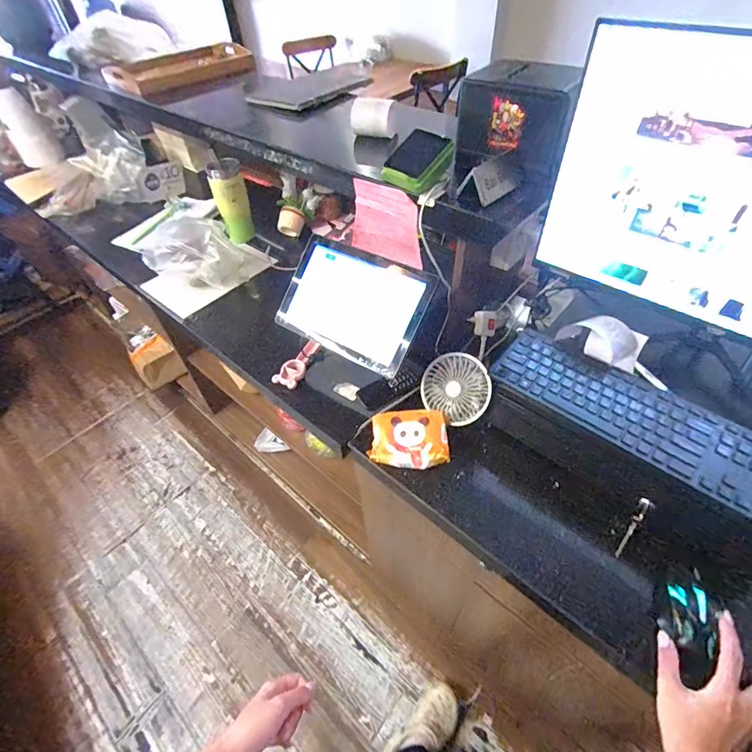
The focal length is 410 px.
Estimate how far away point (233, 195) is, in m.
1.075
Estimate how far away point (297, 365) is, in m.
0.822
